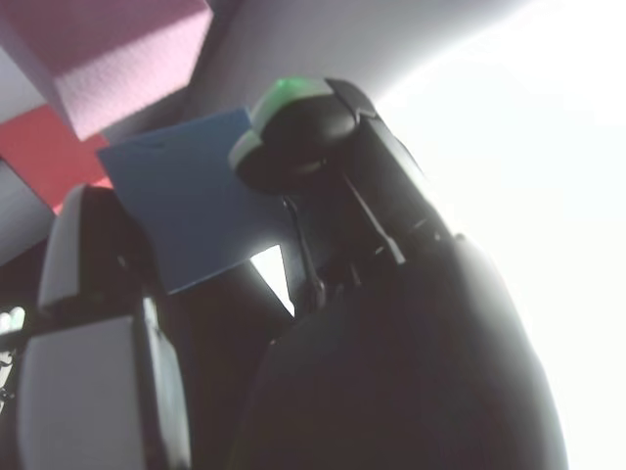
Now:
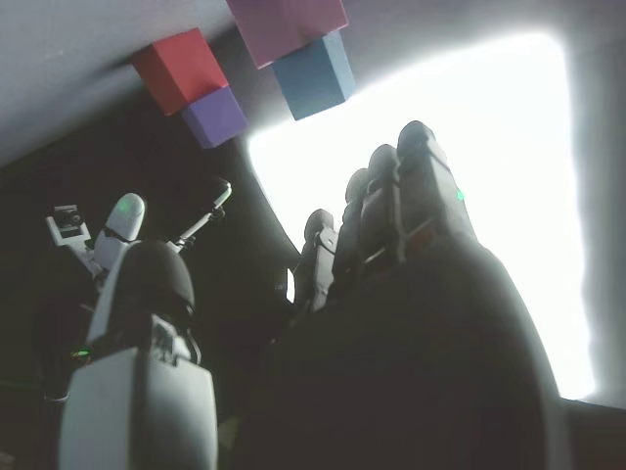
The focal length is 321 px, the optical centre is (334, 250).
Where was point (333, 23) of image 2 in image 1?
[163, 22]
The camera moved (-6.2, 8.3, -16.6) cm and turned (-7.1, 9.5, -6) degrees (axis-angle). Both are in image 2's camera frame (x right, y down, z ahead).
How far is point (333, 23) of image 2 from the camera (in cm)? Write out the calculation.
Same point in image 1: (163, 22)
Lens distortion: small
Without the rotation = (163, 22) rotated by (7.1, -9.5, 6) degrees = (95, -101)
Disparity in x = 95 - 333 = -238 px
Pixels from centre = 95 - 334 = -239 px
Depth = (focal length * move right - pixels from centre * move ahead) / disparity = (321 * (-6.2) - (-239) * (-16.6)) / (-238) = (-1990.2 - 3967.4) / (-238) = -5957.6 / (-238) = 25.0 cm
